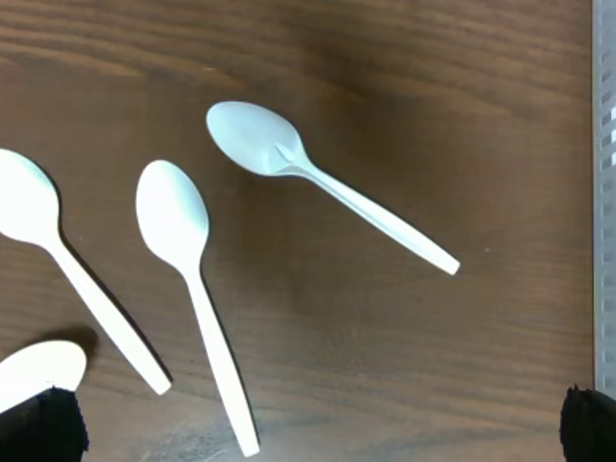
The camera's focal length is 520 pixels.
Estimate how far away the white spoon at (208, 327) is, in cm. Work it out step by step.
Actual size ≈ 16.8 cm
Opposite edges: (153, 162), (251, 454)
Apparent size = √((251 − 153)² + (454 − 162)²) = 308 px
Distance from the camera = focal length × actual size ÷ apparent size = 520 × 16.8 ÷ 308 = 28.4 cm
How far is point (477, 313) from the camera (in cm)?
29.0
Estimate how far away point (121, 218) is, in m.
0.287
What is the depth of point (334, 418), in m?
0.276
